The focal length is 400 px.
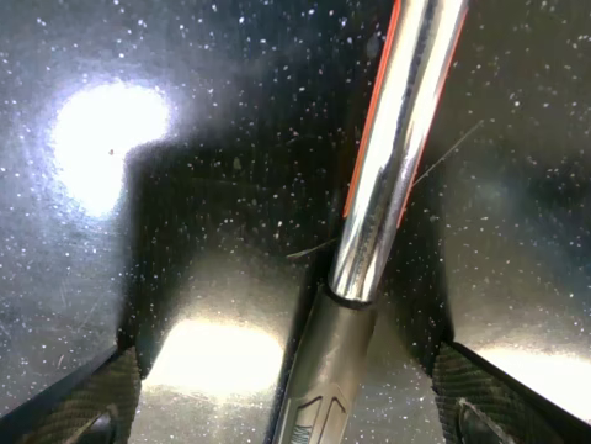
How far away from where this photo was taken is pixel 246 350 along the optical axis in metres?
0.10

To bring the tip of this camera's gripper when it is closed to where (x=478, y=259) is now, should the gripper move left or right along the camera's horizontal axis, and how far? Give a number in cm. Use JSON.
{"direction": "right", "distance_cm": 4.1}

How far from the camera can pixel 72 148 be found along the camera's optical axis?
73mm

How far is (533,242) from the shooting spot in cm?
8.4

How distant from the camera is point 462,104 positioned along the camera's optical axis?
0.07 meters

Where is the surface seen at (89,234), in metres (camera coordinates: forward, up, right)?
(0.081, -0.003, -0.042)

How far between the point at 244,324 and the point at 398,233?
0.04m

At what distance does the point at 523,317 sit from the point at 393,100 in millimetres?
62

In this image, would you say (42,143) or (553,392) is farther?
(553,392)

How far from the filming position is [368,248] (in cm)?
7.4

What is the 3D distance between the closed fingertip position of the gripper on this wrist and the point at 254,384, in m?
0.01

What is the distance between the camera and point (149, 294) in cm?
8.7

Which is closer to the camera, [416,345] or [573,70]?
[573,70]

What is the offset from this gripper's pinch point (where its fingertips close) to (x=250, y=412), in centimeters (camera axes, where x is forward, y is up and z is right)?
(0.4, -1.8, -1.0)

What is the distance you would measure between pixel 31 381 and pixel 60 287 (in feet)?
0.10

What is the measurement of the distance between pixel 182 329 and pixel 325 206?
1.73 inches

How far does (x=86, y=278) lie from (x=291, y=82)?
0.06 meters

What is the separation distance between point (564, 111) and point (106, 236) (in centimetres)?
9.0

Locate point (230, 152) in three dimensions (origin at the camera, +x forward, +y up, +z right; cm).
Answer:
(7.5, 1.3, -1.2)

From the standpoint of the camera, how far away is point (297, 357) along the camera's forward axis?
87mm

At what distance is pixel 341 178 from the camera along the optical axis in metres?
0.08

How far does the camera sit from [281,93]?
7.1 cm

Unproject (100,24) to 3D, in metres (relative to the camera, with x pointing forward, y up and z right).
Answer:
(0.065, 0.032, -0.032)

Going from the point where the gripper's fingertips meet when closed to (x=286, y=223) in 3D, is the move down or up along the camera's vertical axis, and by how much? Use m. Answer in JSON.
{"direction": "up", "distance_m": 0.031}

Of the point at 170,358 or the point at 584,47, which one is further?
the point at 170,358
